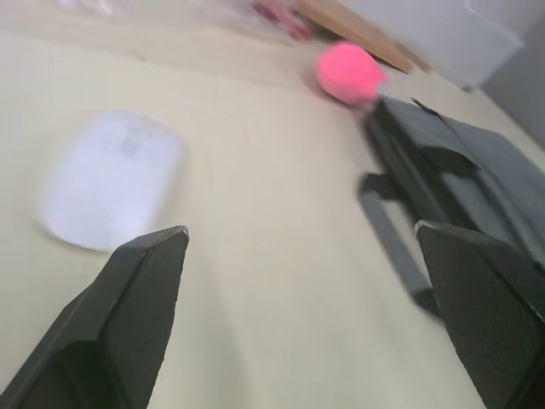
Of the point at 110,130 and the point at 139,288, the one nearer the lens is the point at 139,288.
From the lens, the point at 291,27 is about 19 inches away.
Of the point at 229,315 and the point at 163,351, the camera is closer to the point at 163,351.
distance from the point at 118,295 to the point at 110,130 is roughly 7 inches
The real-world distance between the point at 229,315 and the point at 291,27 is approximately 17 inches.
